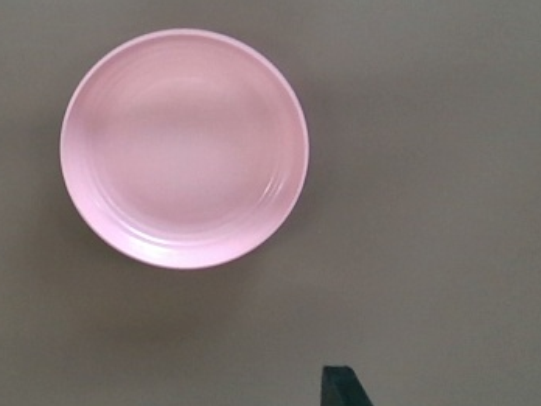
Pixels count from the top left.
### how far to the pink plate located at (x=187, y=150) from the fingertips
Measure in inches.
13.5 inches

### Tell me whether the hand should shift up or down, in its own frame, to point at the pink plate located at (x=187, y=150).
up

